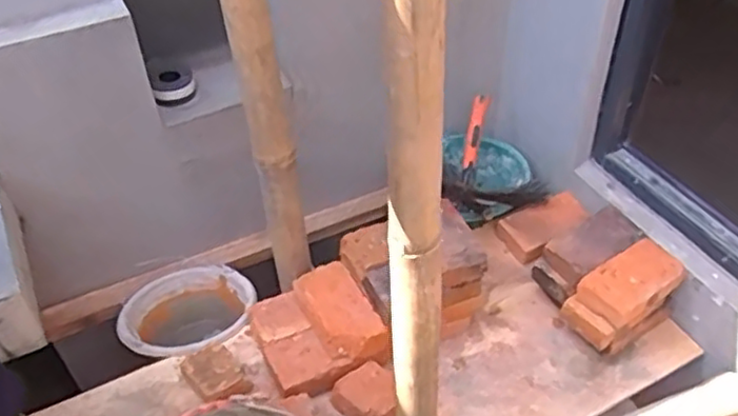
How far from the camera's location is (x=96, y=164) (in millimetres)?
1249

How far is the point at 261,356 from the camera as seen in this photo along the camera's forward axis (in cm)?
125.3

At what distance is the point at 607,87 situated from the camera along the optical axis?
1.354m

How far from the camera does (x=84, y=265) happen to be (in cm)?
136.6

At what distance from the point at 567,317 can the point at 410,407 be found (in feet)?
1.583

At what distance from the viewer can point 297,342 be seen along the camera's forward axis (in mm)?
1230

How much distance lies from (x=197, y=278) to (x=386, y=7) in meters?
1.000

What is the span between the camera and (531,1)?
53.48 inches

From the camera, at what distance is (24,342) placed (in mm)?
1065

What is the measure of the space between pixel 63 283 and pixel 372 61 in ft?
2.508

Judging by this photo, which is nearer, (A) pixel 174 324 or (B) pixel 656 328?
(B) pixel 656 328

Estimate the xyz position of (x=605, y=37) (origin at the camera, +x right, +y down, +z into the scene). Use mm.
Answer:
(418, -301, 1231)

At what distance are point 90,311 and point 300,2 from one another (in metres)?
0.760

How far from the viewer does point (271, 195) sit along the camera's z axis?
117.3 cm

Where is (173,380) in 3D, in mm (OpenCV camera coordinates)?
(-337, 297, 1236)

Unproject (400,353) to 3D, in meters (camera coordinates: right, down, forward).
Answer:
(0.039, 0.179, 0.870)

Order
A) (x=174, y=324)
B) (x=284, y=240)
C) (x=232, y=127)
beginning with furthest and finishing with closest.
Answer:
(x=174, y=324), (x=232, y=127), (x=284, y=240)

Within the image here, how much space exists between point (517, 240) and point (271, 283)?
51.1cm

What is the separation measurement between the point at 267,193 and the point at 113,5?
0.370 metres

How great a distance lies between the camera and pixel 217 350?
1.242 metres

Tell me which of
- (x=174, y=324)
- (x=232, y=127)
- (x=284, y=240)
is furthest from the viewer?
(x=174, y=324)

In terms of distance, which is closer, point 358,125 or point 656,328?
point 656,328

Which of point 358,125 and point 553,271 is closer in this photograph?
point 553,271
